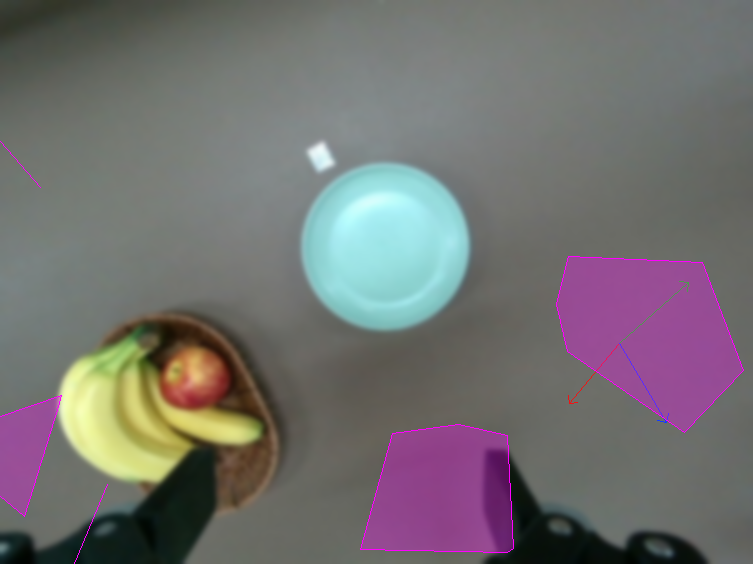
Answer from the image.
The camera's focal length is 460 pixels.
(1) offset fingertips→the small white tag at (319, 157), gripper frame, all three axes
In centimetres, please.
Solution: 6.3 centimetres to the left, 18.4 centimetres up and 39.7 centimetres forward in the hand's frame.
